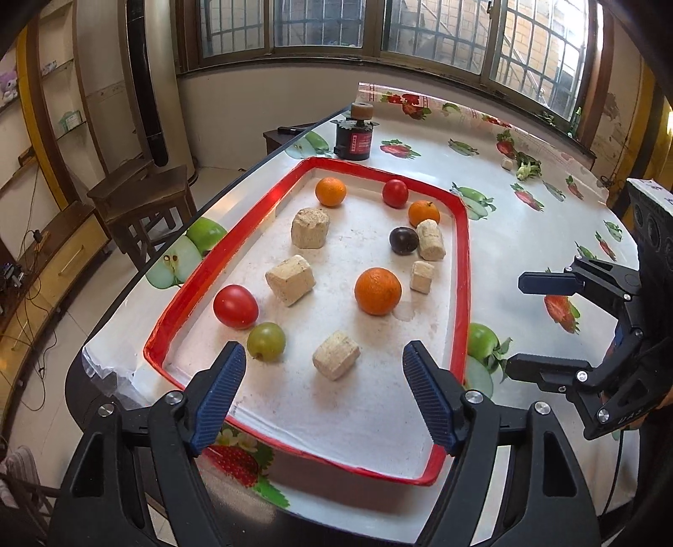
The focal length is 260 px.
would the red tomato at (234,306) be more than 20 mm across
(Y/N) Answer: Y
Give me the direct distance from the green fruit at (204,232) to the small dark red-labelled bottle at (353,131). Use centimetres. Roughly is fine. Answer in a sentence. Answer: The real-world distance between the green fruit at (204,232) and the small dark red-labelled bottle at (353,131) is approximately 26 cm.
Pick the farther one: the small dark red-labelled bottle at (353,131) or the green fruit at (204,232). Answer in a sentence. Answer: Checking the small dark red-labelled bottle at (353,131) against the green fruit at (204,232), the farther from the camera turns out to be the small dark red-labelled bottle.
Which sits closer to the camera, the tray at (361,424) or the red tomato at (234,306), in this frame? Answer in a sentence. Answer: From the camera's viewpoint, the closer of the tray at (361,424) and the red tomato at (234,306) is the tray.
